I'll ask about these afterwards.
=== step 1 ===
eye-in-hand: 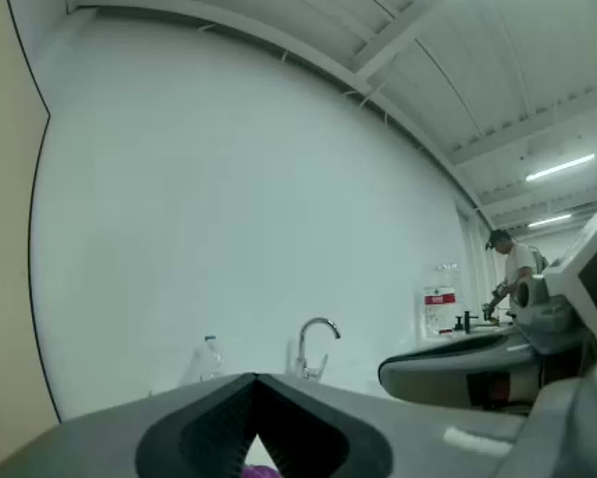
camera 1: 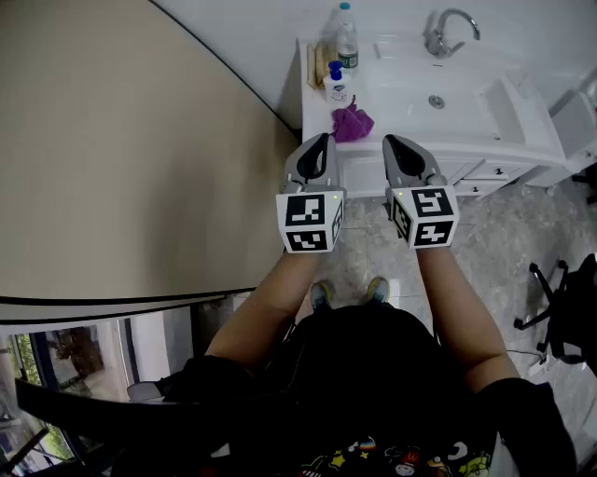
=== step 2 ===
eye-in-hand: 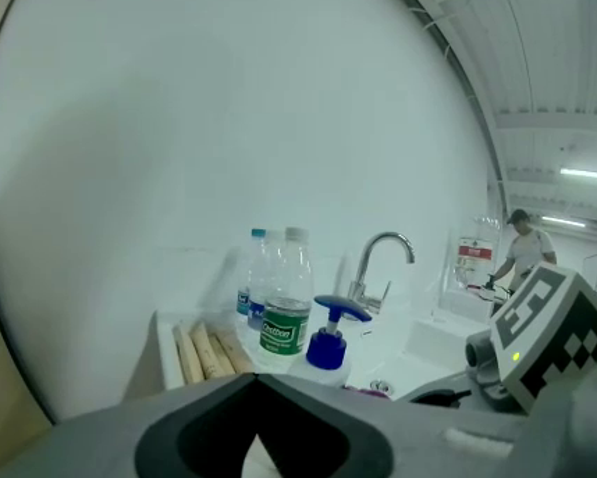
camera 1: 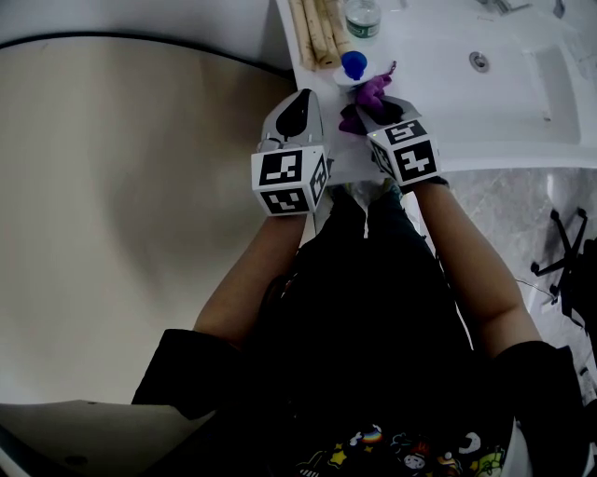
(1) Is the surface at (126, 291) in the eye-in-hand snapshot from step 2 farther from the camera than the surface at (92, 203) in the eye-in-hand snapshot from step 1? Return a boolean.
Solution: False
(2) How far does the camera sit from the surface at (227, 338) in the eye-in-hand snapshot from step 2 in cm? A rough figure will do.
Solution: About 32 cm.
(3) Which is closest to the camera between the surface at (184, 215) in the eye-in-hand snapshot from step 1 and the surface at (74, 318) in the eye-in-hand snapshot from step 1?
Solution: The surface at (74, 318) in the eye-in-hand snapshot from step 1.
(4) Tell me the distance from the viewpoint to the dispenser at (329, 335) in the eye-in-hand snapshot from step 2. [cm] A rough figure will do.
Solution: About 16 cm.
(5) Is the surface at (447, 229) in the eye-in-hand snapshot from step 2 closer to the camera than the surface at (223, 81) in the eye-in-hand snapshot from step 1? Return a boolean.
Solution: False
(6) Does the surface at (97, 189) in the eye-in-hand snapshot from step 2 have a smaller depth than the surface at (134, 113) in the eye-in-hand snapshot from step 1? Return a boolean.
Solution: True
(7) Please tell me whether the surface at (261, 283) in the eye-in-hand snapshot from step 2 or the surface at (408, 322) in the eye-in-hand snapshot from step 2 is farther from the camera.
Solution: The surface at (408, 322) in the eye-in-hand snapshot from step 2.
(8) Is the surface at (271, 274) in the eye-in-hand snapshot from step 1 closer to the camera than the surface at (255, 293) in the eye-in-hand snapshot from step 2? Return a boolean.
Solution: False
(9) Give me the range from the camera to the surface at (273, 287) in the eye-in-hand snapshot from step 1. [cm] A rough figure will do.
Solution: About 76 cm.
